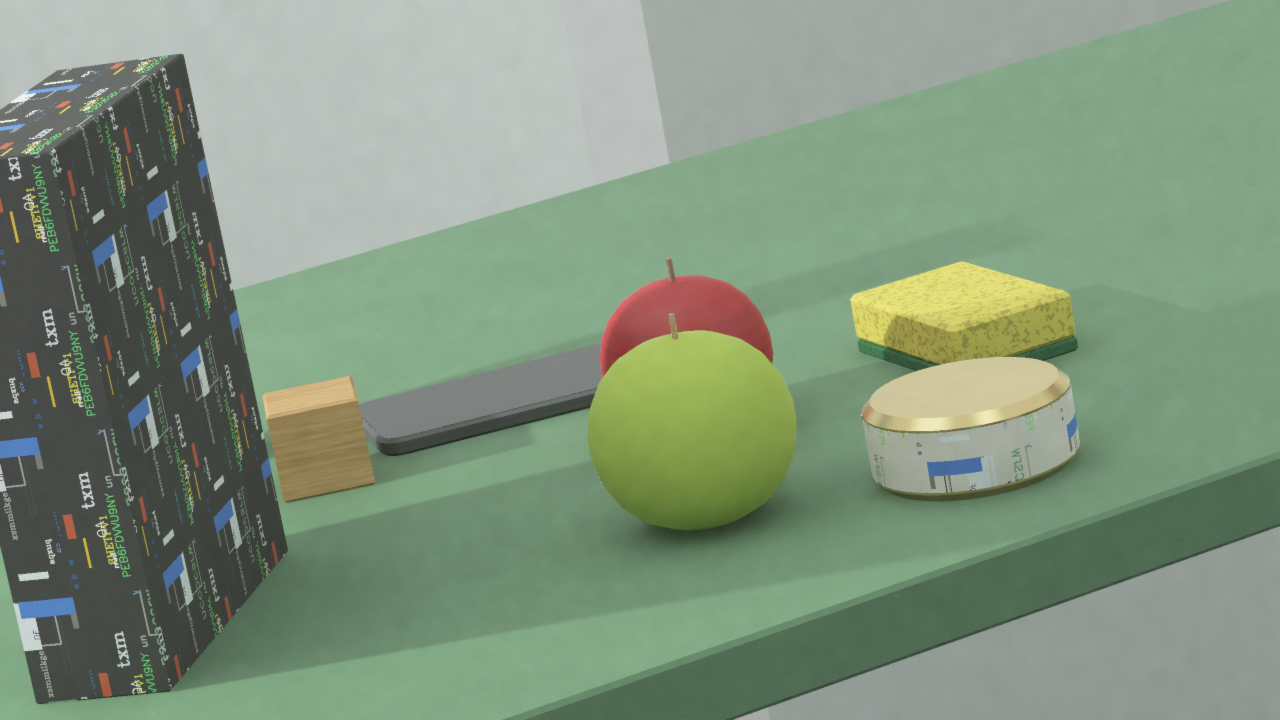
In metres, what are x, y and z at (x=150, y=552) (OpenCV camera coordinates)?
(-0.187, 0.074, 1.617)

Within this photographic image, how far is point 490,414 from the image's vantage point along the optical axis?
1887mm

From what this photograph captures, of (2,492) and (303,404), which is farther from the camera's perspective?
(303,404)

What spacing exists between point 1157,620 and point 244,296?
161.5 cm

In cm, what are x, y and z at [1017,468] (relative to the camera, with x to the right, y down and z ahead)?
(14.9, 4.3, 166.9)

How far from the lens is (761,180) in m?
2.265

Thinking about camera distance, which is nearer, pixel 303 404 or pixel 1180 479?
pixel 1180 479

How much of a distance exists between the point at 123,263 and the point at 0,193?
0.068 metres

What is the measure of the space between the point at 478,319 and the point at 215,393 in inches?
15.51

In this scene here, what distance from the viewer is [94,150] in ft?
5.269

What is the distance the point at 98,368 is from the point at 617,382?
0.704 feet

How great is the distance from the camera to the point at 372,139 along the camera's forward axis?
165.44 inches

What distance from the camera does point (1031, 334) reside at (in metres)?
1.836

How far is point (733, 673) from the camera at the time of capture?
1.565m

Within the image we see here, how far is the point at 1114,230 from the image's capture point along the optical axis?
80.07 inches

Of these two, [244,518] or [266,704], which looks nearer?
[266,704]

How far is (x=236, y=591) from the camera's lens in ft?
5.588
